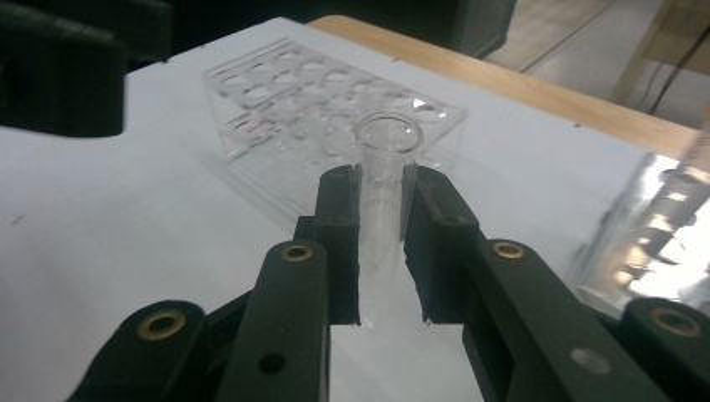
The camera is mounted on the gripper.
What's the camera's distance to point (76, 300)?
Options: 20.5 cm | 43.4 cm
20.5 cm
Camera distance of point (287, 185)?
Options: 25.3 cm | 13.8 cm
25.3 cm
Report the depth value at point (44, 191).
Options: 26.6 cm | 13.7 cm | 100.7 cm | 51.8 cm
26.6 cm
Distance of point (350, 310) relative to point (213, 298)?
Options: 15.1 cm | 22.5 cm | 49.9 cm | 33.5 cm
15.1 cm
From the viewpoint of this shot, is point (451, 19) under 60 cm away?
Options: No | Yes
No
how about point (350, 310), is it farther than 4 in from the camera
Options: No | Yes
No
